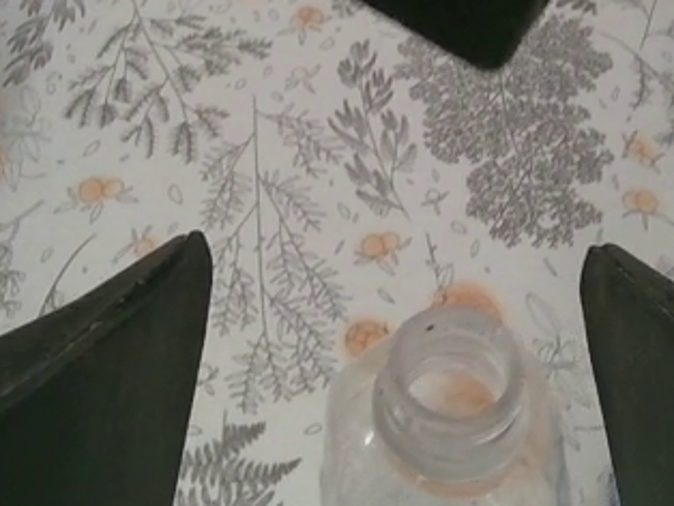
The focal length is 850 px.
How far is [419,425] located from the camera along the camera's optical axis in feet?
0.529

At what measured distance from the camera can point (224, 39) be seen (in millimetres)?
434

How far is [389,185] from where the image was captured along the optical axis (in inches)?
14.91

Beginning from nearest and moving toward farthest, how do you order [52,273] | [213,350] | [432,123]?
[213,350] < [52,273] < [432,123]

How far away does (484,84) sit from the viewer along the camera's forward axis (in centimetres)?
40.5

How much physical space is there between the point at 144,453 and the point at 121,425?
1.1 cm

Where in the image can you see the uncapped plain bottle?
(443, 500)

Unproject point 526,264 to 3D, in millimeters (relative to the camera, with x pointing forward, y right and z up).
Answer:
(352, 80, -5)

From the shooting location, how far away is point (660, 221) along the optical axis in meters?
0.356

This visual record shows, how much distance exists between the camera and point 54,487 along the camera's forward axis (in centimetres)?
9.1

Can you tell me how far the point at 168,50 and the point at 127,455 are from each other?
35.2 cm

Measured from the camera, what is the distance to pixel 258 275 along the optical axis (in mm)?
360

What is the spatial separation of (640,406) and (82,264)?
297 millimetres

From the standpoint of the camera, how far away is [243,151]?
39.5 cm

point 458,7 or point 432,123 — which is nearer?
point 458,7

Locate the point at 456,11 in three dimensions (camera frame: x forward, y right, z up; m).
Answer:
(0.075, 0.011, 0.022)

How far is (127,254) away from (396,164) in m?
0.123

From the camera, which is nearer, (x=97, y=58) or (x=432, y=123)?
(x=432, y=123)
